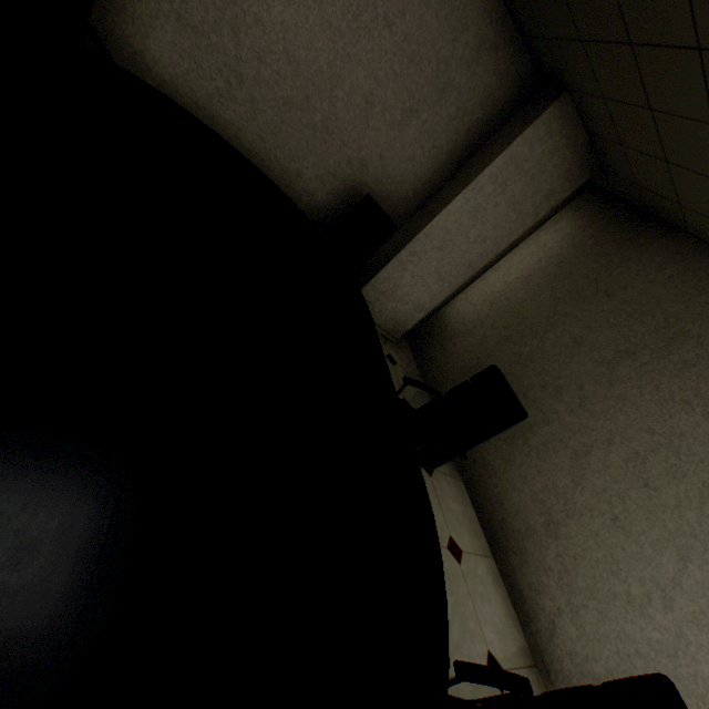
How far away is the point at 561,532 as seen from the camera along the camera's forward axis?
297 centimetres

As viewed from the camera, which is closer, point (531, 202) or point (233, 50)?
point (233, 50)

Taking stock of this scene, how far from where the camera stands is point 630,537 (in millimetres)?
2645

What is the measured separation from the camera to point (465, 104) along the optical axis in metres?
3.51

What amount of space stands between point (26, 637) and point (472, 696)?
2503 mm

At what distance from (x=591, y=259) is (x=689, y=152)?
1449 mm

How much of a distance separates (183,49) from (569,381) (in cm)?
451

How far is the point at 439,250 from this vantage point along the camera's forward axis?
412cm

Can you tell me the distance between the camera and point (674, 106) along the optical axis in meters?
2.28

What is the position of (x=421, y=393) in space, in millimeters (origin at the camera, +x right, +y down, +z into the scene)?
(853, 501, 4512)

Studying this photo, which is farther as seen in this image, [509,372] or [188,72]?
[509,372]

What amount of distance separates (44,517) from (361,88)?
3.88 m

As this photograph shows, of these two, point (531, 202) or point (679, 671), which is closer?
point (679, 671)

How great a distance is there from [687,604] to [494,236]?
3.53 m

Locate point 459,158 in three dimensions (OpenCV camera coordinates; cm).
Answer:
(114, -212, 385)

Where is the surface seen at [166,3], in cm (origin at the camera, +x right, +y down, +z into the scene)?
(-145, -271, 274)

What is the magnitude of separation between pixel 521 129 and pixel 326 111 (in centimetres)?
189

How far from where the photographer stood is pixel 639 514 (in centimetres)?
266

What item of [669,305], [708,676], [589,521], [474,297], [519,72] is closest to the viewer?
[708,676]

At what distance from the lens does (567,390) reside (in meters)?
3.43

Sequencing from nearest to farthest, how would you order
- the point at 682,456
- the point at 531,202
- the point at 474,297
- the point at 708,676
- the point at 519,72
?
the point at 708,676, the point at 682,456, the point at 519,72, the point at 531,202, the point at 474,297

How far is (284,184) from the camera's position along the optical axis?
3746 millimetres

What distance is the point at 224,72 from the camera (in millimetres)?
3062
